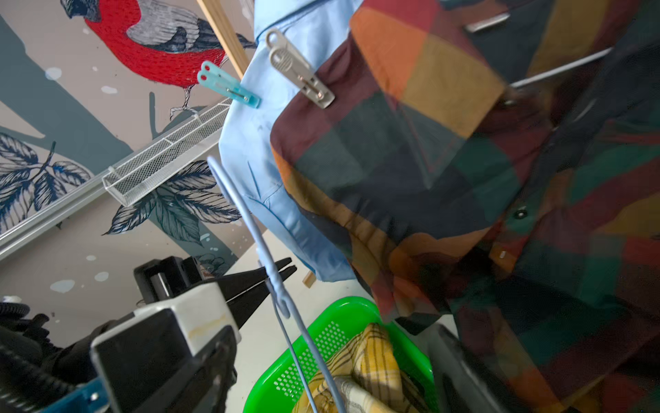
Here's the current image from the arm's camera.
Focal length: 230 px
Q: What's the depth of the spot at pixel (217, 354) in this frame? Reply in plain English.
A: The estimated depth of the spot at pixel (217, 354) from the camera is 8.1 cm.
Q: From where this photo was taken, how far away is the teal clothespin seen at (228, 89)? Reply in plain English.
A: The estimated depth of the teal clothespin seen at (228, 89) from the camera is 22.1 cm.
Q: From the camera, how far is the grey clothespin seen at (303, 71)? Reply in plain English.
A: The grey clothespin seen at (303, 71) has a depth from the camera of 14.8 cm.
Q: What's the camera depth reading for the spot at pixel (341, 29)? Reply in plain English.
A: The estimated depth of the spot at pixel (341, 29) from the camera is 20.6 cm.
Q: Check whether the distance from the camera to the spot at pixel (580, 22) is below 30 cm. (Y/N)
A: Y
